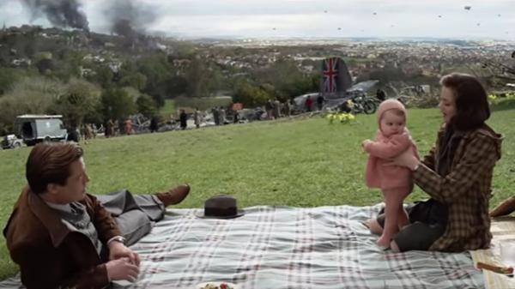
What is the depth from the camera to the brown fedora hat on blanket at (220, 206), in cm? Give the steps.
Edges: (198, 213), (243, 213)
Real size across the view ≈ 17.7 cm
Size in the image = 243 − 198 = 45 px
Focal length ≈ 730 px
Depth = focal length × real size ÷ size in the image = 730 × 17.7 ÷ 45 = 287.1 cm
